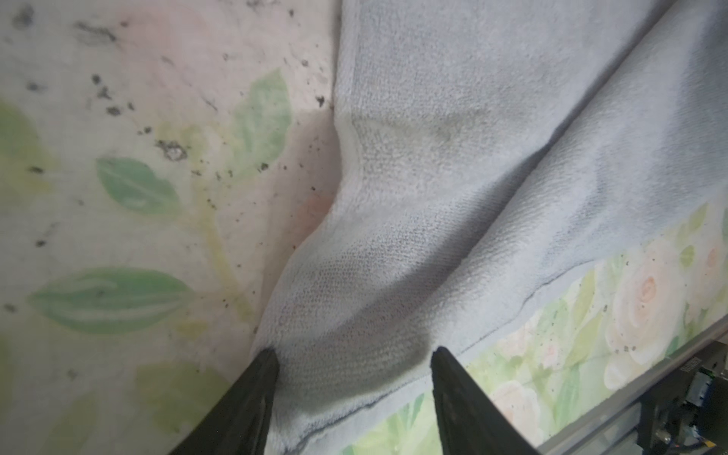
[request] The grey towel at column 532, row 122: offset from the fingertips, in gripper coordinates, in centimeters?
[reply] right 8.4cm; up 7.2cm; forward 6.2cm
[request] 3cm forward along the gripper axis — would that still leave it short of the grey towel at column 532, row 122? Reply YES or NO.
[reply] YES
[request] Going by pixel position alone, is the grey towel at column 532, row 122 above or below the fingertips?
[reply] above
